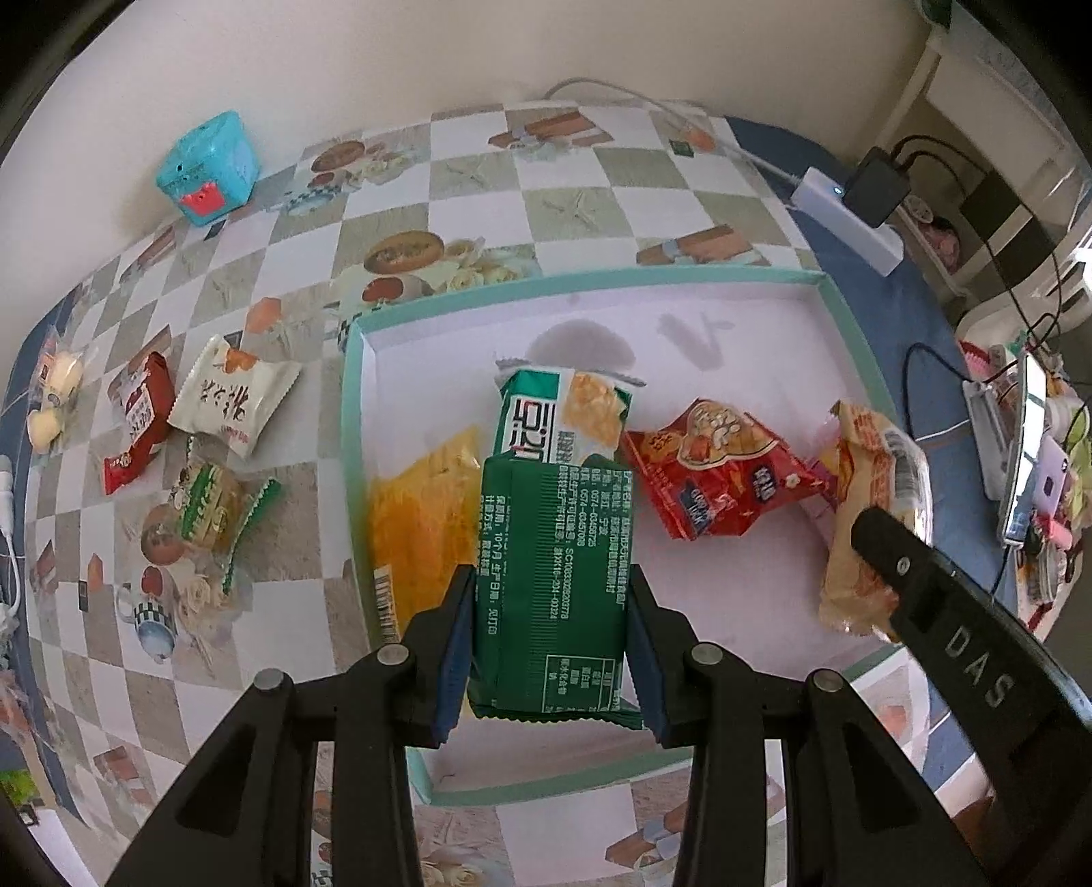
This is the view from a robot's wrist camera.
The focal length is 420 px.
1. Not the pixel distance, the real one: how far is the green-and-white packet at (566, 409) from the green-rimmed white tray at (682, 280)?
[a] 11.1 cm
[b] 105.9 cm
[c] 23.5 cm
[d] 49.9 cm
[a] 11.1 cm
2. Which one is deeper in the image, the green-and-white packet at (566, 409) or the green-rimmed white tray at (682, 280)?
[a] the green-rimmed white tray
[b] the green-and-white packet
[a] the green-rimmed white tray
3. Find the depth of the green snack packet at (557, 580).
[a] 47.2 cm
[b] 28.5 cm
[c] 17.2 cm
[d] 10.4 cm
[d] 10.4 cm
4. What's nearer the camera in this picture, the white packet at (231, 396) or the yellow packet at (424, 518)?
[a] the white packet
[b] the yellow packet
[b] the yellow packet
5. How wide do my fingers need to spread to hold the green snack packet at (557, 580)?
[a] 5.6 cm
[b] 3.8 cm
[b] 3.8 cm
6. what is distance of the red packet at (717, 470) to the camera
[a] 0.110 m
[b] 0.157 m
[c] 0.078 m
[b] 0.157 m
